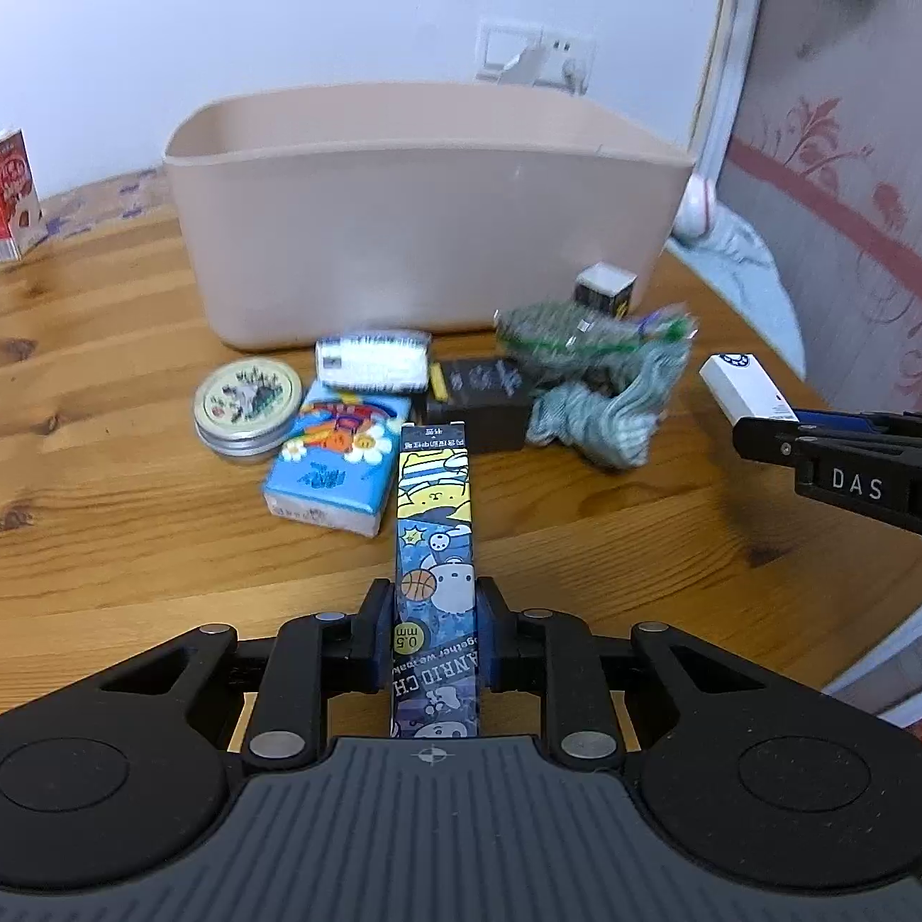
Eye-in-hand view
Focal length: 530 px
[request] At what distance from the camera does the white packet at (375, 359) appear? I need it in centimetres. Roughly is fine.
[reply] 22 centimetres
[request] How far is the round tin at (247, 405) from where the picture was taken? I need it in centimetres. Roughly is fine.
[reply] 23 centimetres
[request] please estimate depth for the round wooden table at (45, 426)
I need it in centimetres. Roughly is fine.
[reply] 24 centimetres
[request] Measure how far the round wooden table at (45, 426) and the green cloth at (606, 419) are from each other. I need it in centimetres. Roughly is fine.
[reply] 29 centimetres
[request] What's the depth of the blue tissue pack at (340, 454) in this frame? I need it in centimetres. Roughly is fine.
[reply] 21 centimetres
